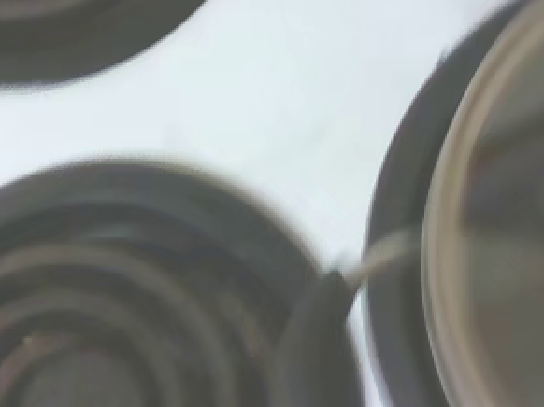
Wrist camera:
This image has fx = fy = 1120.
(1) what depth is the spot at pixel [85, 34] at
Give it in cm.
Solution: 45.1 cm
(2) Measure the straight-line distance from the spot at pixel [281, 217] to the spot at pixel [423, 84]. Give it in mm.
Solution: 76 mm
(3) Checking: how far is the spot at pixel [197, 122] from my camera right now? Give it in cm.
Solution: 43.6 cm
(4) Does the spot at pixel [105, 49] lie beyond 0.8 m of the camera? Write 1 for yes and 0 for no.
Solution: 0
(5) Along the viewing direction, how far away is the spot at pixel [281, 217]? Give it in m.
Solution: 0.422 m
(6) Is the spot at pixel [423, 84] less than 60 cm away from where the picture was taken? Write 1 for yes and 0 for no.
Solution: 1
